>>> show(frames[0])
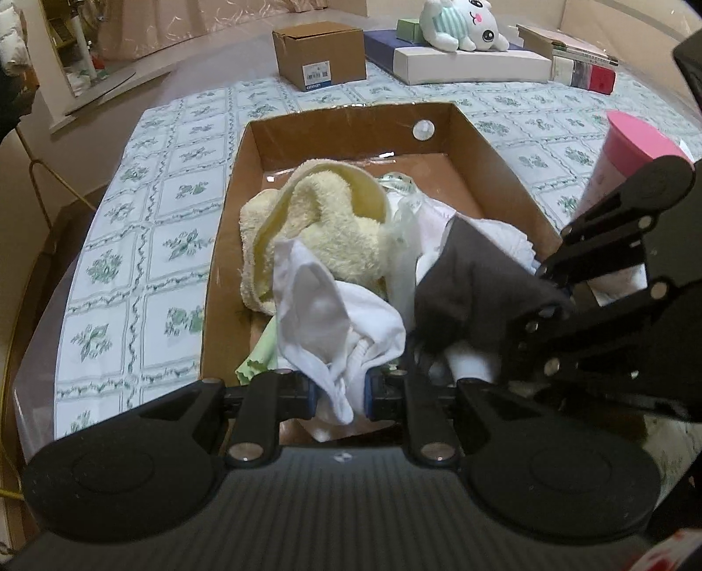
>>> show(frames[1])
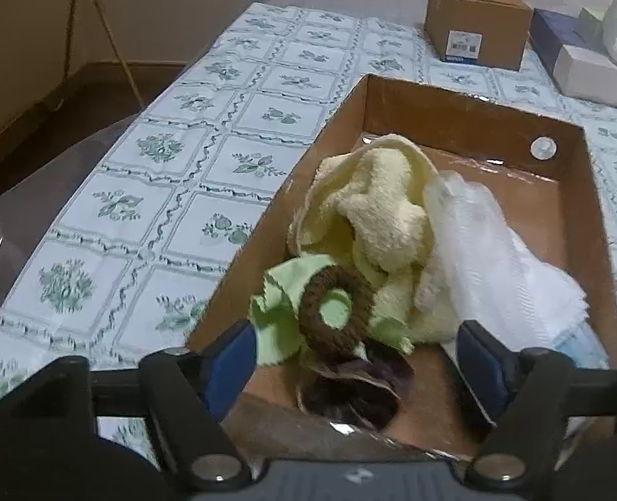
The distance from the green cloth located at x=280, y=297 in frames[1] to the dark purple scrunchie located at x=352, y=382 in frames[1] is 2.6 inches.
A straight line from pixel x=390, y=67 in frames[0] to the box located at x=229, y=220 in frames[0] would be 19.8 inches long.
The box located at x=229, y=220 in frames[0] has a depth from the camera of 8.3 inches.
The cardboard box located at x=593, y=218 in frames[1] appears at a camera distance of 12.1 inches.
